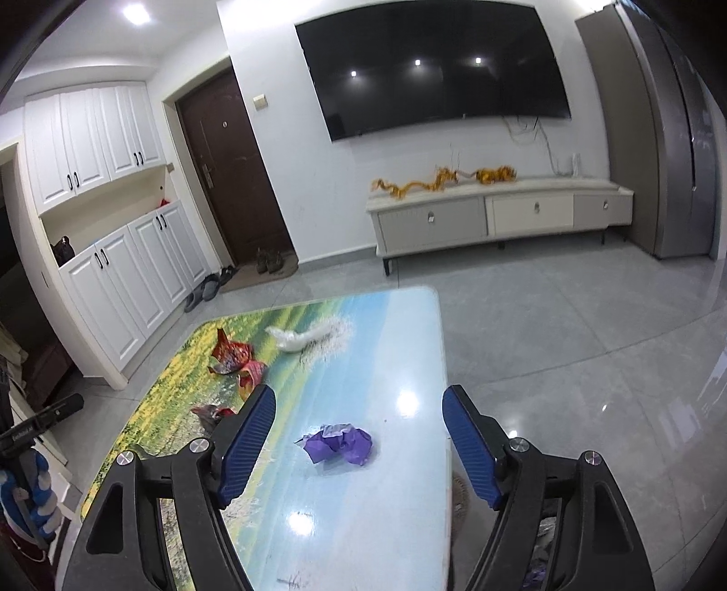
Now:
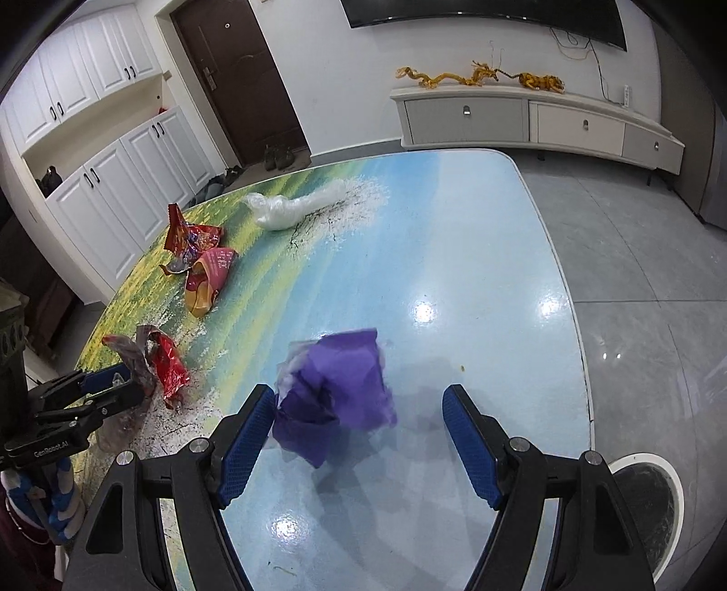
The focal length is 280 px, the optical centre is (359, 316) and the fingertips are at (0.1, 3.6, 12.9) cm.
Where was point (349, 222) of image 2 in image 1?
[333, 349]
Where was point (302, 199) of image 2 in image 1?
[306, 333]
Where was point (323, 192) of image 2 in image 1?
[318, 329]
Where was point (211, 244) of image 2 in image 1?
[245, 357]
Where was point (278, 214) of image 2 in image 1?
[291, 342]
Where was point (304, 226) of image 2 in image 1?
[307, 350]
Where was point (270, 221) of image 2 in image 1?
[286, 346]
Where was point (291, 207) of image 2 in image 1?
[299, 338]
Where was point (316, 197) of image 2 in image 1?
[314, 333]
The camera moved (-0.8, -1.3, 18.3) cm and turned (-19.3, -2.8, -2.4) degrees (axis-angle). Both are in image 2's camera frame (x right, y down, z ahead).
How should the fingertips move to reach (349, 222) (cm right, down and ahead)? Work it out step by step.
In image 1: (333, 349)
Lens distortion: too large to triangulate
Depth ≈ 23.2 cm
Right of the camera ≈ -0.9 cm
Down from the camera ≈ -8.1 cm
From the fingertips = (right, down, depth) - fingertips = (-0.9, -8.1, 23.2) - (0.1, 3.6, 12.9) = (-1.0, -11.7, 10.3) cm
If I closed now, would that point be between the fingertips? no
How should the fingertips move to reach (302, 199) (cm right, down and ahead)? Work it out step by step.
In image 1: (306, 333)
Lens distortion: too large to triangulate
Depth ≈ 23.9 cm
Right of the camera ≈ -5.2 cm
Down from the camera ≈ -10.9 cm
From the fingertips = (right, down, depth) - fingertips = (-5.2, -10.9, 23.9) - (0.1, 3.6, 12.9) = (-5.3, -14.5, 11.0) cm
If I closed now, would that point be between the fingertips? no
